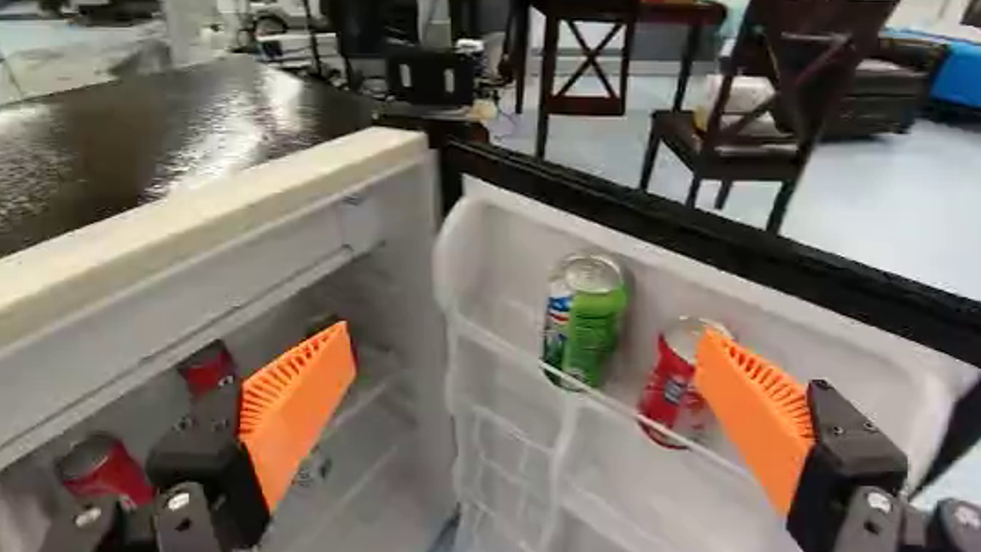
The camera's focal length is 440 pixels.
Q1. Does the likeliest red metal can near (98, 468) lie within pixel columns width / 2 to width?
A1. no

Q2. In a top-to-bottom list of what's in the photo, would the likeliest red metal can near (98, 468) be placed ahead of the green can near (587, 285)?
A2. no

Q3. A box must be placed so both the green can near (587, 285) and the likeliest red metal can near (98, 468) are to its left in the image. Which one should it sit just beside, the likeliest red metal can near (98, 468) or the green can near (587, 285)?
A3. the green can

